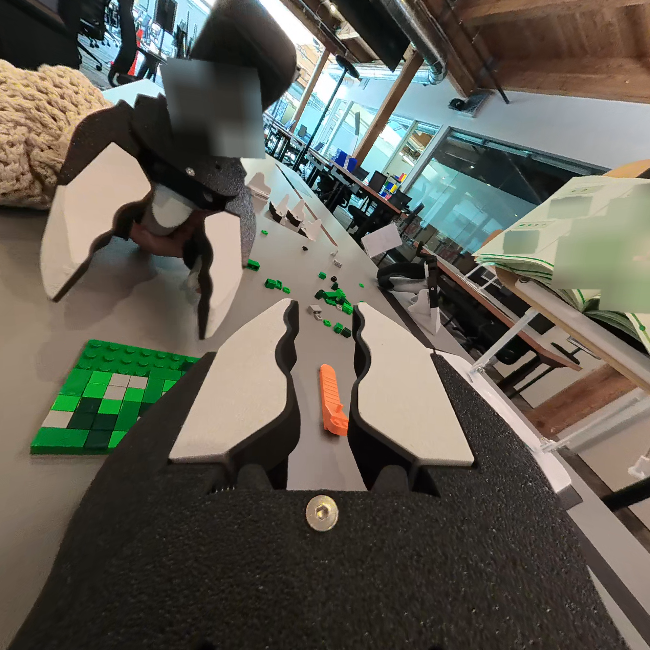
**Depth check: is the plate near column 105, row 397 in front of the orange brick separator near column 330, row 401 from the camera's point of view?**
Yes.

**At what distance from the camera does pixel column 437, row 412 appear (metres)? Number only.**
0.073

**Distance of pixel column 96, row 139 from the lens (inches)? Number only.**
5.8

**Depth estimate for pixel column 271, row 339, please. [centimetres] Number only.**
9.9

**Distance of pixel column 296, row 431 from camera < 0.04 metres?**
No.

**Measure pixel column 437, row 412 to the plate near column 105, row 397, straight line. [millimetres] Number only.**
149

